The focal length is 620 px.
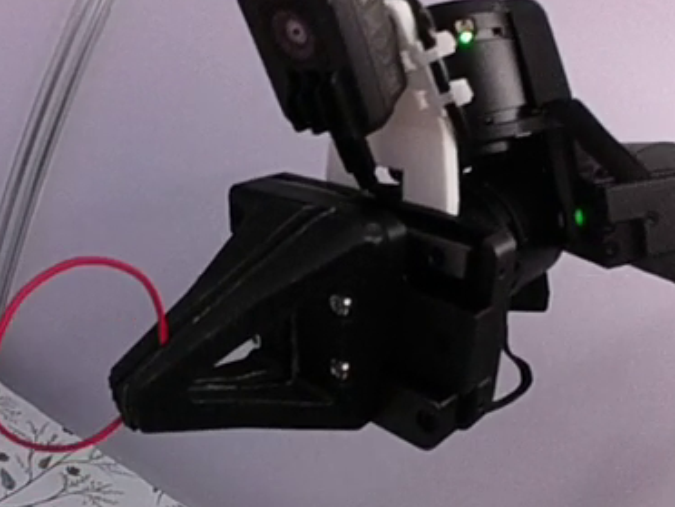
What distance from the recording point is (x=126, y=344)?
0.651 metres

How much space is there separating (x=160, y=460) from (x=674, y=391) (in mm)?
552

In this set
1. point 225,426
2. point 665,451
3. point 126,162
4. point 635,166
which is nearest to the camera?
point 225,426

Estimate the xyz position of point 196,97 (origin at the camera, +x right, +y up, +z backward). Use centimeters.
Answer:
(-14.5, 16.6, -62.8)

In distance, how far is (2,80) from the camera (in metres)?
0.575

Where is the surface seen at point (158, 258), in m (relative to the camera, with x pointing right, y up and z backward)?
(-0.190, -0.004, -0.640)

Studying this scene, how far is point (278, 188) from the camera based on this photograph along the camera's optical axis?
204 millimetres

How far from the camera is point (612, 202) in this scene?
22.5 centimetres

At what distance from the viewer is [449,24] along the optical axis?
227 mm

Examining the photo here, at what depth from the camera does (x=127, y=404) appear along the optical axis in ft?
0.466

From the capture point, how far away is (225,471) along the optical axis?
2.065 feet

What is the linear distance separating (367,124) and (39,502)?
479mm

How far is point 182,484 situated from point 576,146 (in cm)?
56.9

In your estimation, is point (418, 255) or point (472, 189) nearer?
point (418, 255)

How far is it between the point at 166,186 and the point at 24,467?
323 millimetres

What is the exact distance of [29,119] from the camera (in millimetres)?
642

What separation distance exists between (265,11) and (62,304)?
60.5cm

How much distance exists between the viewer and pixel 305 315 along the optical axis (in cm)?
17.7

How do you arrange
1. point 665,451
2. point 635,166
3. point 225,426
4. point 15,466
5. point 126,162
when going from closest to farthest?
point 225,426 < point 635,166 < point 15,466 < point 665,451 < point 126,162

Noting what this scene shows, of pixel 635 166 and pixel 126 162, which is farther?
pixel 126 162

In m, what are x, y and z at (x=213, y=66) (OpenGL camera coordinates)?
(-0.127, 0.198, -0.624)

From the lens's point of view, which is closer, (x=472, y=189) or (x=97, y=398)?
(x=472, y=189)
